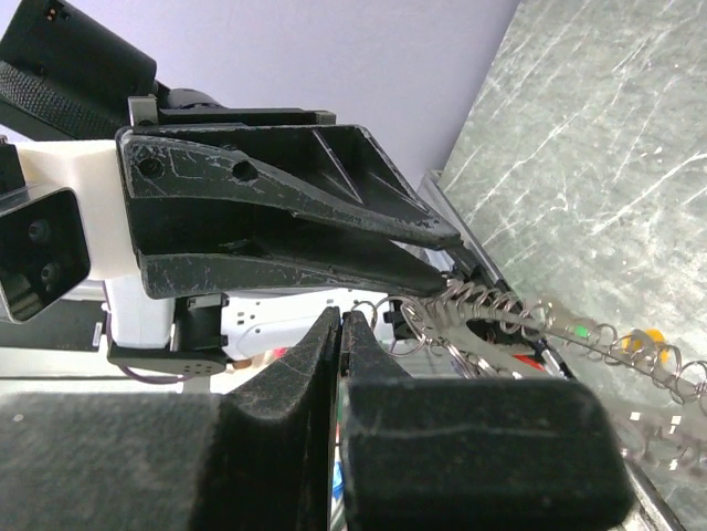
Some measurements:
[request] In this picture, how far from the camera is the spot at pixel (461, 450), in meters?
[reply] 0.032
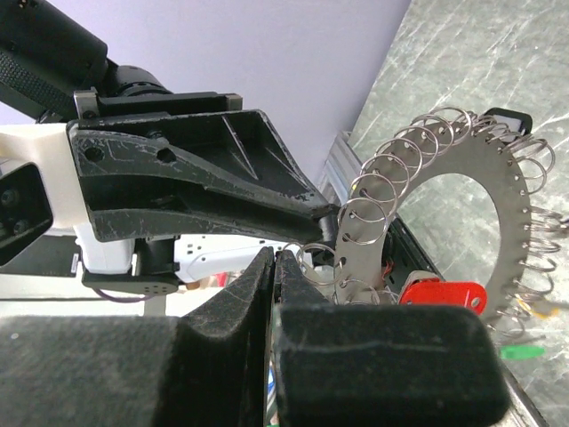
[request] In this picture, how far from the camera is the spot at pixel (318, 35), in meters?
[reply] 0.613
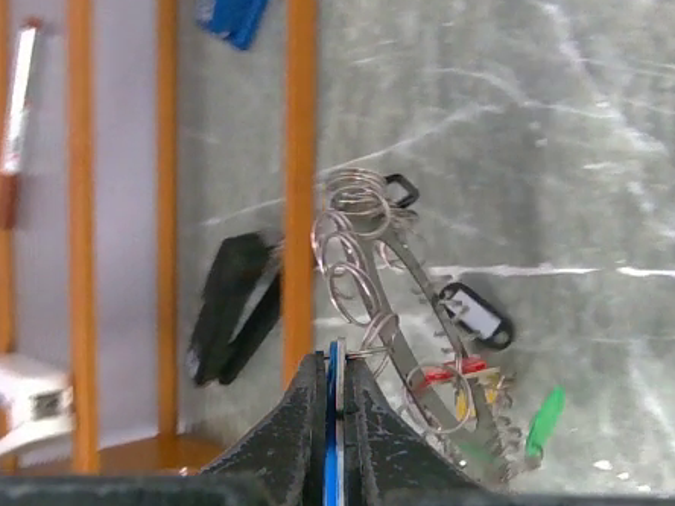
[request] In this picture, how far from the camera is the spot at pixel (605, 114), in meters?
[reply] 0.304
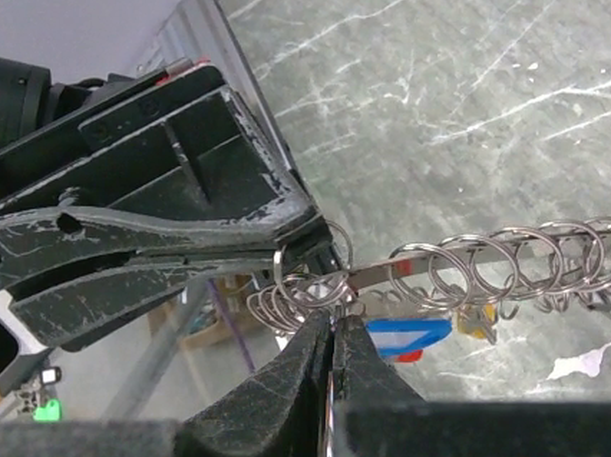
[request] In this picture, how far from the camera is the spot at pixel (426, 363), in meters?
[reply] 0.421
